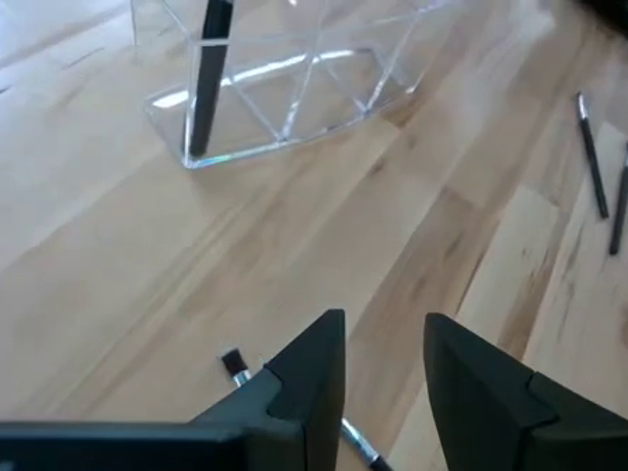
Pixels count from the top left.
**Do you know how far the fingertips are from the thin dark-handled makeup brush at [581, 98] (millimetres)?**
389 mm.

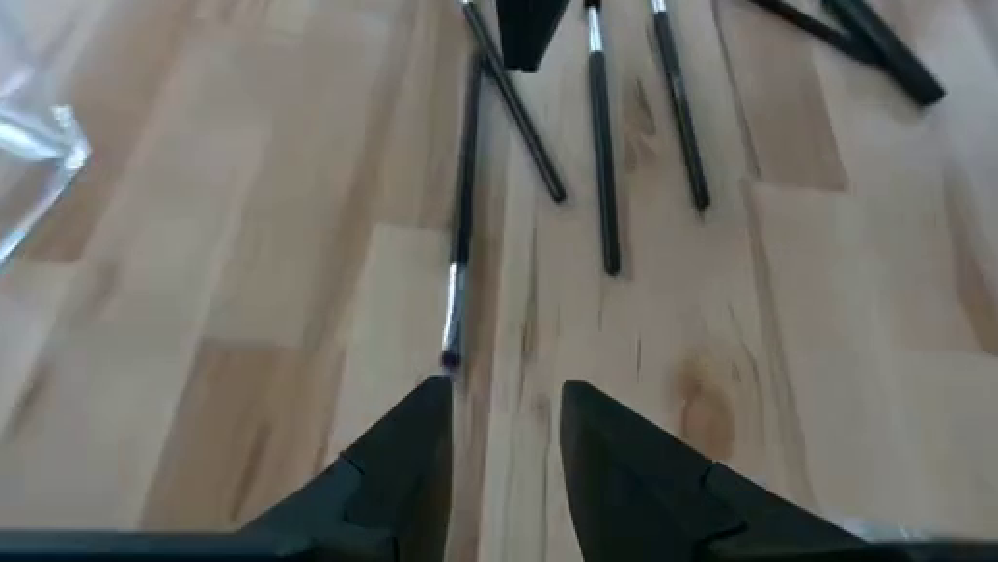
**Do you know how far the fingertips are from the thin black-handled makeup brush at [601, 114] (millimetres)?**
167 mm.

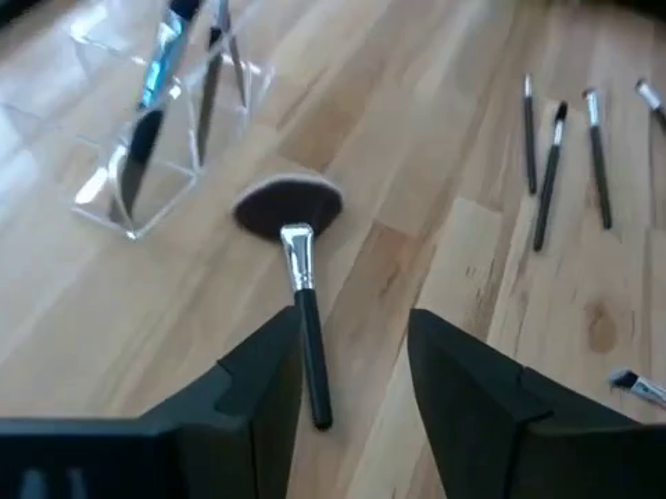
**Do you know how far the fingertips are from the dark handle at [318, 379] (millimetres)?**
127 mm.

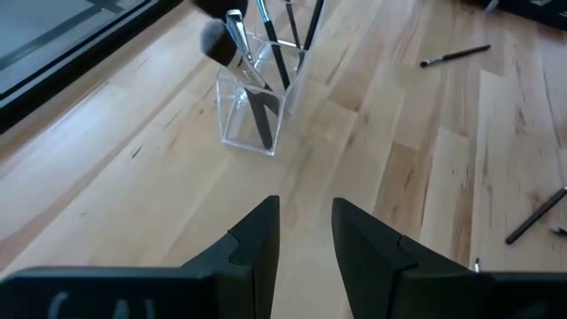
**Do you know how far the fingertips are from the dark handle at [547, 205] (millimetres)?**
297 mm.

